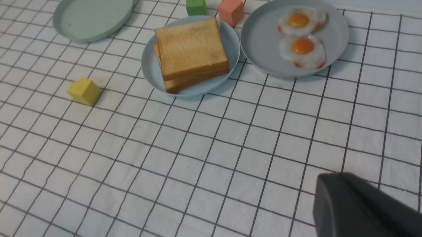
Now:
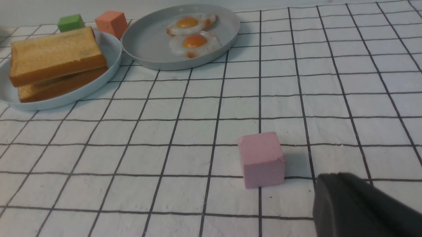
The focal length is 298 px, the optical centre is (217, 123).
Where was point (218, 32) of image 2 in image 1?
[325, 37]
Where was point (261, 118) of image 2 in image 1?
[347, 148]
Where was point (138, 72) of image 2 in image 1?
[251, 72]
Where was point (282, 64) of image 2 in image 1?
[377, 92]
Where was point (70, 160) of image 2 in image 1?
[203, 149]
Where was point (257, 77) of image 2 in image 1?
[352, 102]
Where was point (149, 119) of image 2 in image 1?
[258, 126]
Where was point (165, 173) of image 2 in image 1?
[268, 178]
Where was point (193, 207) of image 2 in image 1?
[286, 211]
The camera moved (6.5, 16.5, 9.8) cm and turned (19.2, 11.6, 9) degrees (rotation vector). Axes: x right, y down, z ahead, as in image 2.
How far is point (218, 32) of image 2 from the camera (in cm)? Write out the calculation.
Same point in image 1: (325, 37)
Lens distortion: small
Corrected for the turn = (325, 37) rotated by (-19.2, -11.6, -9) degrees = (251, 131)
Shift in y = 131 − 32 = 99 px
Pixels from centre = 131 − 123 = 8 px
Depth = (focal length × move down − pixels from centre × move ahead) / shift = (298 × 16.5 − 8 × 9.8) / 99 = (4917 − 78.4) / 99 = 4838.6 / 99 = 48.9 cm
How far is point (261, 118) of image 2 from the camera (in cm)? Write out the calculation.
Same point in image 1: (347, 148)
Lens distortion: small
Corrected for the turn = (347, 148) rotated by (-19.2, -11.6, -9) degrees = (297, 233)
Shift in y = 233 − 118 = 115 px
Pixels from centre = 233 − 123 = 110 px
Depth = (focal length × move down − pixels from centre × move ahead) / shift = (298 × 16.5 − 110 × 9.8) / 115 = (4917 − 1078) / 115 = 3839 / 115 = 33.4 cm
